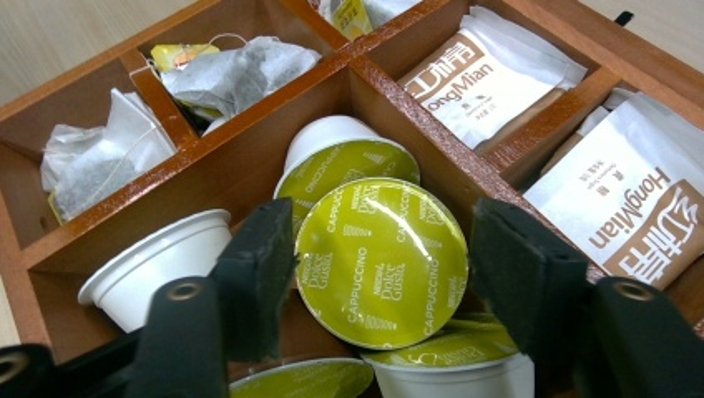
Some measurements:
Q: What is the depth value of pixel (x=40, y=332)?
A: 9.7 cm.
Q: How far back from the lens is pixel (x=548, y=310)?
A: 6.3 cm.
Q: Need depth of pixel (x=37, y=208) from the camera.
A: 12.7 cm.
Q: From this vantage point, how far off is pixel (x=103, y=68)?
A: 13.6 cm.
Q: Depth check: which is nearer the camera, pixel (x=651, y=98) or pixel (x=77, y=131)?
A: Pixel (x=651, y=98).
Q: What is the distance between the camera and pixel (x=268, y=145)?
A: 12.9 cm.
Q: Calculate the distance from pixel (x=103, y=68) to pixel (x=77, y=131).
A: 2.8 cm.
